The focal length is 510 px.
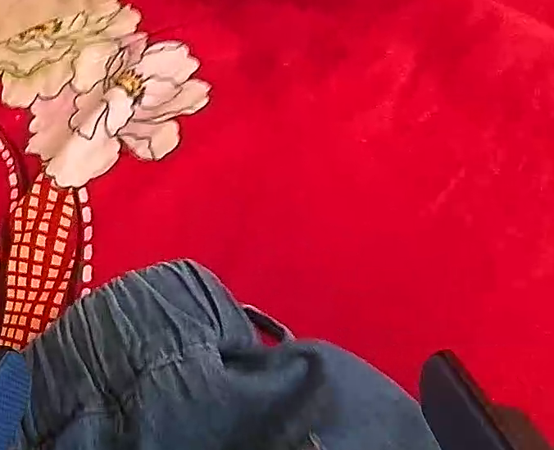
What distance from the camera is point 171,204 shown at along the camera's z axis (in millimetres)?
203

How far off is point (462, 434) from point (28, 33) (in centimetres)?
30.8

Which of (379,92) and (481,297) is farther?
(379,92)

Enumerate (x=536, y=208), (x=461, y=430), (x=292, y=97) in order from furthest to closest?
(x=292, y=97), (x=536, y=208), (x=461, y=430)

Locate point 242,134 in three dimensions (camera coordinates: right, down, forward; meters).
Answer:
(-0.015, -0.040, 0.224)

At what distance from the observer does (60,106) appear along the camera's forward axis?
24.1 centimetres

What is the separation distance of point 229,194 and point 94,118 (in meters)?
0.08

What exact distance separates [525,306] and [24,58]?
11.41 inches

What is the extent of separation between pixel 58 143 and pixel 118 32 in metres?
0.09

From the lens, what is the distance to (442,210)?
0.677ft

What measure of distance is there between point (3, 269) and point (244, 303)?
0.10 meters

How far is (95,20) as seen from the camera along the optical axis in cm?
27.8

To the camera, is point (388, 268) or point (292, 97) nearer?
point (388, 268)

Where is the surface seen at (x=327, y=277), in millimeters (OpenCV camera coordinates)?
(19, 20, 191)

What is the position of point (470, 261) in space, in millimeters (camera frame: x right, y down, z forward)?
(79, 15, 194)

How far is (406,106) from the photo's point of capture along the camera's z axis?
23.4cm

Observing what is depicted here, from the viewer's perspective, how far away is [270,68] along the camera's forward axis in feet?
0.81

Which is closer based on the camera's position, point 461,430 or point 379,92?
point 461,430

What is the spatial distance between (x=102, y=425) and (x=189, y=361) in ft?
0.09

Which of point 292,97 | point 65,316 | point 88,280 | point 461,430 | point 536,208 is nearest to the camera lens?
point 461,430

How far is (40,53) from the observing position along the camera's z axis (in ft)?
0.85

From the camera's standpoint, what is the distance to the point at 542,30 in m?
0.26

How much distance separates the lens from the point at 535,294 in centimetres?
18.5
